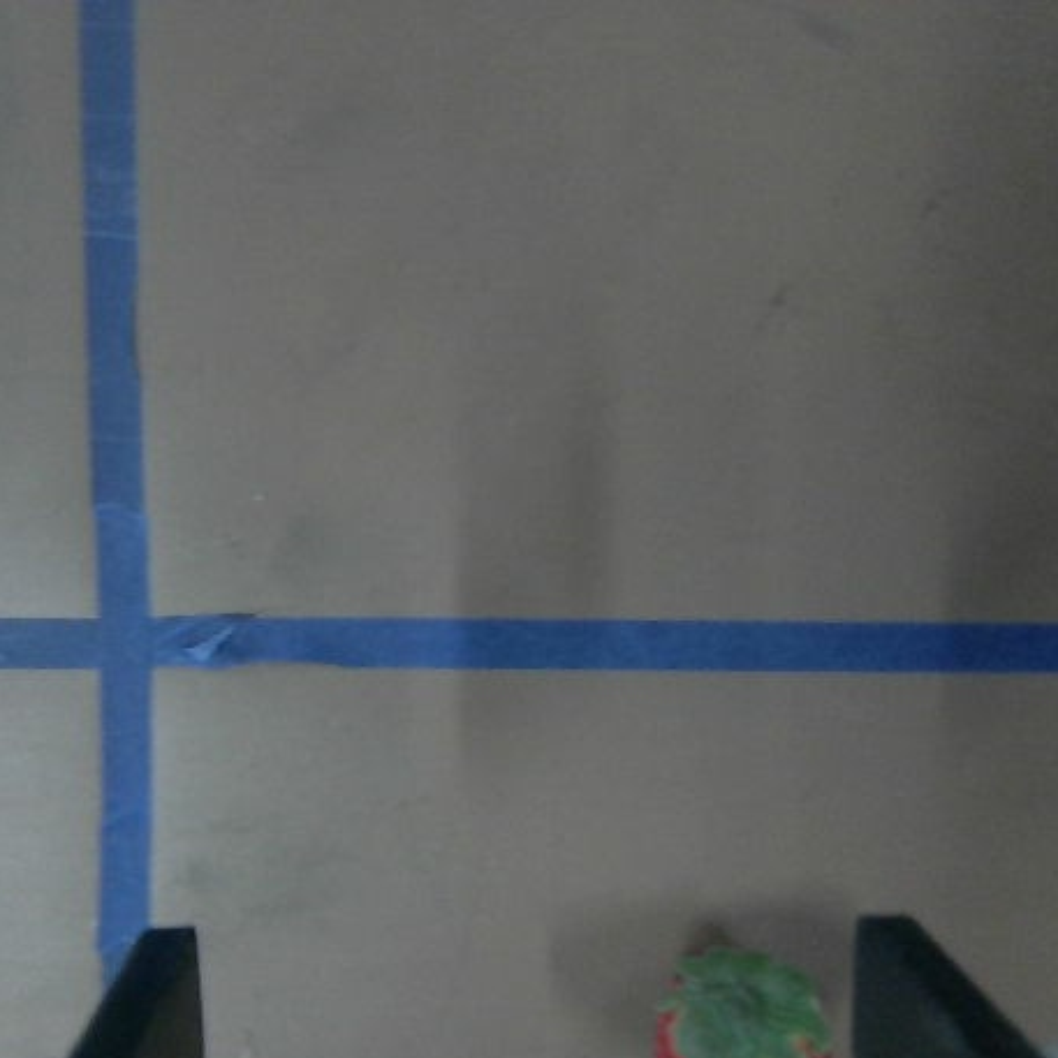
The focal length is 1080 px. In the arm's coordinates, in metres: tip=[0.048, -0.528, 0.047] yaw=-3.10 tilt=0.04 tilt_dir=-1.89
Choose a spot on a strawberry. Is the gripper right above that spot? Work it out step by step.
Strawberry: at (741, 1029)
Spot straight below the gripper: (499, 832)
Error right in the image ≈ 0.042 m
Error up in the image ≈ -0.031 m
Image right, in the arm's axes = (cos(yaw), sin(yaw)) = (cos(-3.10), sin(-3.10)) = (-0.999, -0.042)
Image up, in the arm's axes = (-sin(yaw), cos(yaw)) = (0.042, -0.999)
Move = error right * image right + error up * image up = 0.042 * (-0.999, -0.042) + (-0.031) * (0.042, -0.999) = (-0.043, 0.029) m
Goal = tip + move = (0.048, -0.528) + (-0.043, 0.029) = (0.005, -0.499) m
Distance to move = sqrt((-0.043)^2 + 0.029^2) = 0.052 m
Lined up (within 0.02 m)? 0.052 >= 0.02, so no
